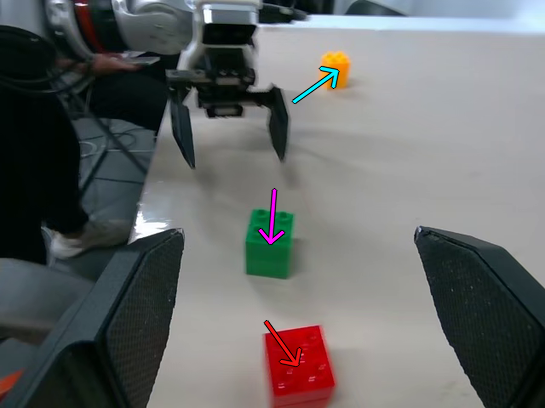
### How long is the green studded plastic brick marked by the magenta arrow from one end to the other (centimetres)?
around 4.6 centimetres

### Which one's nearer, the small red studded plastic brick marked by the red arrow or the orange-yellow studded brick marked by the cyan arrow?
the small red studded plastic brick

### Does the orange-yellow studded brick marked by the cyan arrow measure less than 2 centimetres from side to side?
nope

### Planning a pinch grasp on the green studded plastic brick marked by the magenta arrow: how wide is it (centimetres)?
around 3.0 centimetres

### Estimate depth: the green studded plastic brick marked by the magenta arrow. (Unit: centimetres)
around 21.4 centimetres

